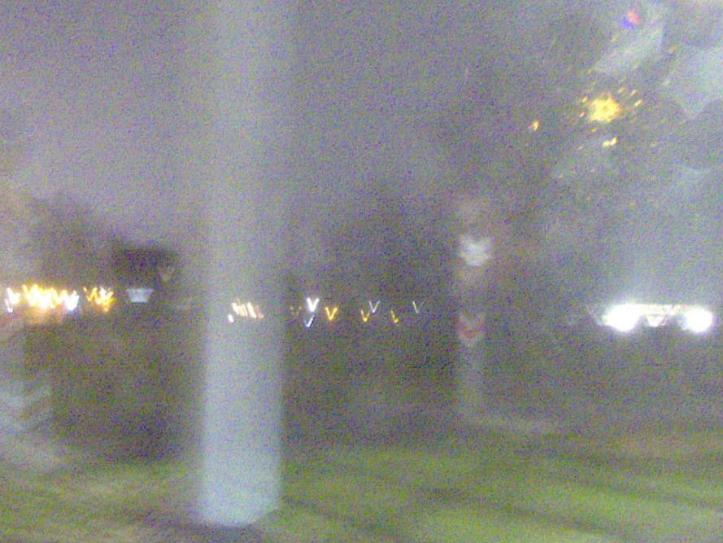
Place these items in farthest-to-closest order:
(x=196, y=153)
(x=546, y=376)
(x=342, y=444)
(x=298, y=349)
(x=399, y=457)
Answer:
(x=298, y=349) > (x=546, y=376) > (x=342, y=444) > (x=399, y=457) > (x=196, y=153)

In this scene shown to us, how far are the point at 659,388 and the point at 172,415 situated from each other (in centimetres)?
1122

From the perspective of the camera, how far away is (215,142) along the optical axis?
13.4 feet

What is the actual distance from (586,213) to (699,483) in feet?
40.6

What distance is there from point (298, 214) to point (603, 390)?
113ft

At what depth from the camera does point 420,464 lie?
28.7ft

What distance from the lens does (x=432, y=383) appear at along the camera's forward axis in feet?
58.7

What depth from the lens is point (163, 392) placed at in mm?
15472

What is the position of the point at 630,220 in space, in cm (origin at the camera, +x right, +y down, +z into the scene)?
(616, -111, 1970)

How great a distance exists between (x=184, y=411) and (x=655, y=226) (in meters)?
12.9

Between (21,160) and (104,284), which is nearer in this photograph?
(21,160)

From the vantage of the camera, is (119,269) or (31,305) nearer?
(31,305)

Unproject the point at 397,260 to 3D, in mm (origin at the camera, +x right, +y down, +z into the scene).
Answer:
(2026, -583, 48832)

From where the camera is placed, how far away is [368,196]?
154 ft

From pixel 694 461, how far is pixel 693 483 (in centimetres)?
166

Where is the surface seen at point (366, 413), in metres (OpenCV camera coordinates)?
(0.07, 2.29, 13.52)

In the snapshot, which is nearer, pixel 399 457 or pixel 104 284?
pixel 399 457

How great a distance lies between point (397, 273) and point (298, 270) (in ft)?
20.0

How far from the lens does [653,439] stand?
36.6 feet

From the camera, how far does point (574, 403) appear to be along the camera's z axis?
616 inches

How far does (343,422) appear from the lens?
39.6ft

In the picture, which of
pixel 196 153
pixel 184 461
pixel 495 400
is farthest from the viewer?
pixel 495 400

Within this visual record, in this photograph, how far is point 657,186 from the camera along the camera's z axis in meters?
20.0
